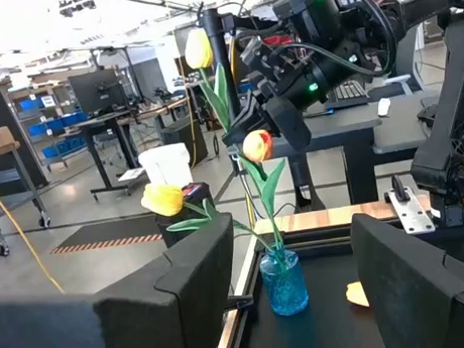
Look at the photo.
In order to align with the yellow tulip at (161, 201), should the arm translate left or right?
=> The answer is left.
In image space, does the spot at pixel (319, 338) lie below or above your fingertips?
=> The spot at pixel (319, 338) appears below the fingertips in the 2D image.
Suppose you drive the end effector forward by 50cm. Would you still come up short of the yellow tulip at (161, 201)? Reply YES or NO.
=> NO
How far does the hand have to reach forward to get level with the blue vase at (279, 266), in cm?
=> Still 32.0cm.
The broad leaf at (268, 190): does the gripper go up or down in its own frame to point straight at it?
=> The gripper should go down.
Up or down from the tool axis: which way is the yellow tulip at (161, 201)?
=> Move down.
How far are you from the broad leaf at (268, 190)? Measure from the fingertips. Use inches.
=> About 12.1in.
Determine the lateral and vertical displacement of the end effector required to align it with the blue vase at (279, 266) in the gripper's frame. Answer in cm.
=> It's 1.2cm to the right and 25.3cm down in the gripper's frame.
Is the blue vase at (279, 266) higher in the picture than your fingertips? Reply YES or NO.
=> NO.
